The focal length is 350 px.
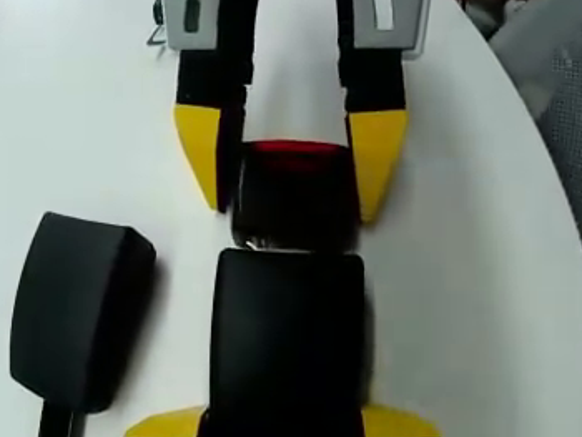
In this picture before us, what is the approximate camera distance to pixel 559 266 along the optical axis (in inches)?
5.74

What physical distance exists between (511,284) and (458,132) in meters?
0.09

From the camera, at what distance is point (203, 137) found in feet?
0.44

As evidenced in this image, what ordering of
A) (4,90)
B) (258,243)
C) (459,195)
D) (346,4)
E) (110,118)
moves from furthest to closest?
1. (4,90)
2. (110,118)
3. (459,195)
4. (258,243)
5. (346,4)

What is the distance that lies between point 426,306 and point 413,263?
20 mm

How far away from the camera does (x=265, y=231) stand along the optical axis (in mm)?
134

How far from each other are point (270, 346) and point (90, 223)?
0.08 metres

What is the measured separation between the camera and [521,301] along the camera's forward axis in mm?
137

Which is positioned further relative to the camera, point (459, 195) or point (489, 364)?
point (459, 195)

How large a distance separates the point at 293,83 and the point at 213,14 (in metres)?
0.09

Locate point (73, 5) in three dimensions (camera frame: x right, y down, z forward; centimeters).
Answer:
(-22.7, -23.3, 27.3)

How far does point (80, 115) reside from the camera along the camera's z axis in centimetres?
18.7

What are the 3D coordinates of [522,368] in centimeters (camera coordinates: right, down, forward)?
(10.6, 6.5, 12.3)

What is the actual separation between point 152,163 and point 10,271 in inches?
3.80

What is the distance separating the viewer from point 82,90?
199mm

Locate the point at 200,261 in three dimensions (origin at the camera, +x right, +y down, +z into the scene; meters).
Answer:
(-0.038, 0.018, 0.144)

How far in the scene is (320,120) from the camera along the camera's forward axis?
0.18 meters

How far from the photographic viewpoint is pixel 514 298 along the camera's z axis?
13.8 centimetres

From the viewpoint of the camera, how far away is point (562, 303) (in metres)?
0.14

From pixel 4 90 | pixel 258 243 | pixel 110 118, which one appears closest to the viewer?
pixel 258 243

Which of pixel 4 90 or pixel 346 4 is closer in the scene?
pixel 346 4

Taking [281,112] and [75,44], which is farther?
[75,44]

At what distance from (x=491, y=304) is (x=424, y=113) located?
0.11 meters
